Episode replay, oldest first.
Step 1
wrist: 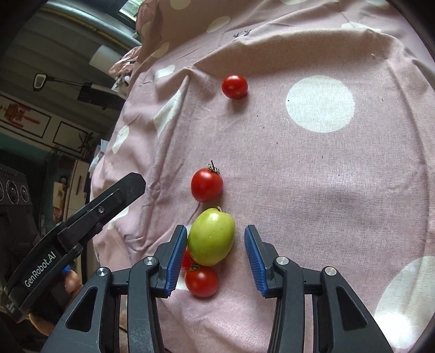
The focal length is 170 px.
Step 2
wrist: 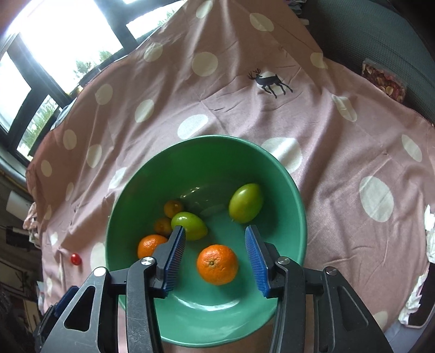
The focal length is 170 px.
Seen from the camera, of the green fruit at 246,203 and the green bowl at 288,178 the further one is the green fruit.
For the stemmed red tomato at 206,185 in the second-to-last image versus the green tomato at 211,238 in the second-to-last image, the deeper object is the stemmed red tomato.
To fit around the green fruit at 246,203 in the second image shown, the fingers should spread 0.045 m.
